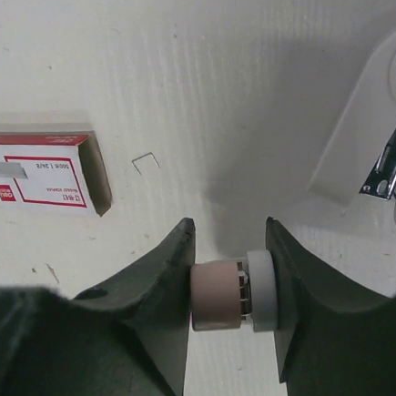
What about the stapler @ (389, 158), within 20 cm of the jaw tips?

Yes

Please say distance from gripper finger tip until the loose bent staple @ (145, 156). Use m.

Around 0.05 m to the loose bent staple @ (145, 156).

